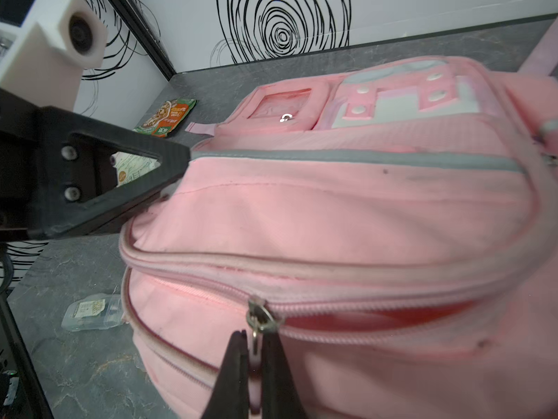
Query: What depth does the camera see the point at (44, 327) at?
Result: 38.5 centimeters
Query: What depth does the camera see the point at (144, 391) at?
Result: 27.3 centimeters
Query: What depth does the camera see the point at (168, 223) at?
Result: 11.8 centimeters
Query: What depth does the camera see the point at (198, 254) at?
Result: 9.9 centimeters
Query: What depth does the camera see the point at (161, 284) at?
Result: 11.3 centimeters
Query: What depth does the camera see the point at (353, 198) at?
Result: 8.9 centimeters
